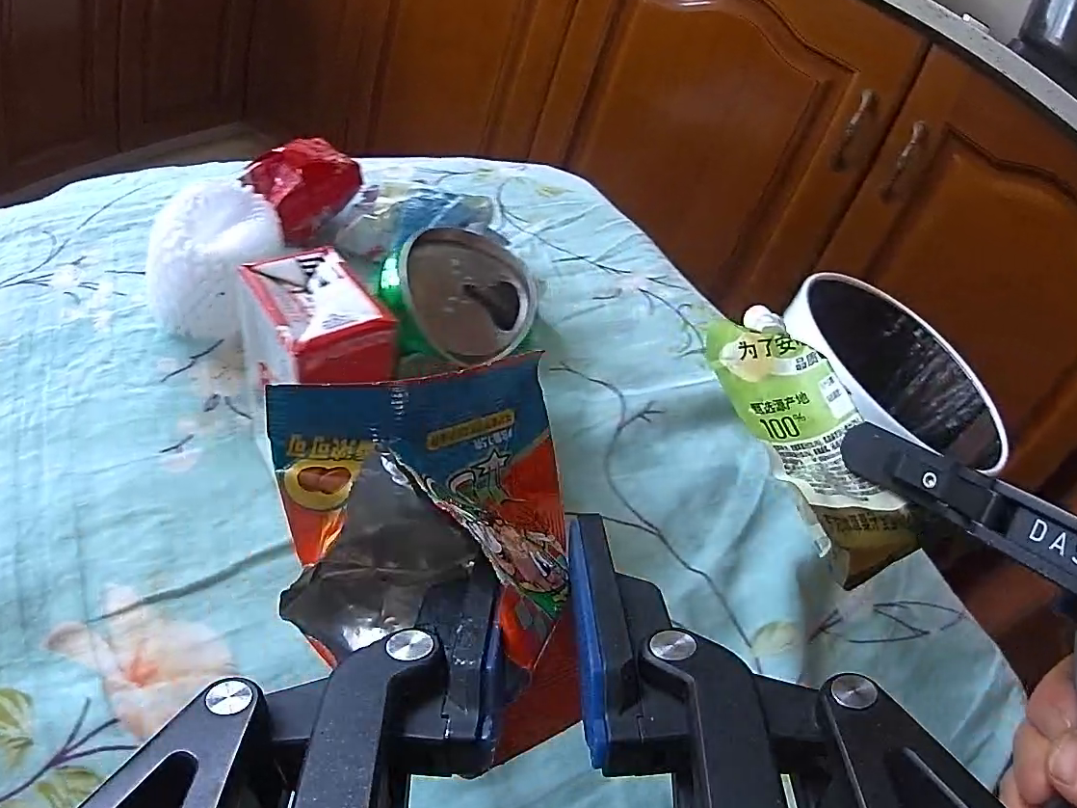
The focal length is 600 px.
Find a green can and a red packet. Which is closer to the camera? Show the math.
Green can: pixel (459, 294), depth ≈ 19.4 cm
Red packet: pixel (310, 181), depth ≈ 28.9 cm
Compare the depths: 19.4 < 28.9
Answer: green can
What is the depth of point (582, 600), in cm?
9.3
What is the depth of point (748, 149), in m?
0.666
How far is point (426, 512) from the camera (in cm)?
10.2
